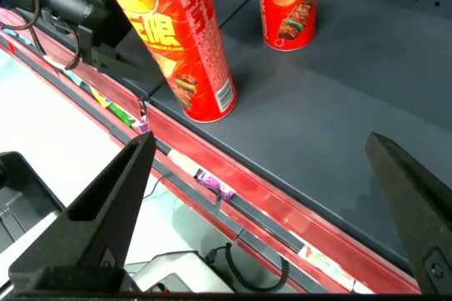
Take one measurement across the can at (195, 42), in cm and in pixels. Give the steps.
True span ~ 6.0 cm
Opposite edges: (159, 65), (218, 29)
Span in the image = sqrt((218 - 159)**2 + (65 - 29)**2) = 69 px
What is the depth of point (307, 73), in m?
0.330
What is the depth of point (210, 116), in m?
0.306
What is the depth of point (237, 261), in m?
1.110
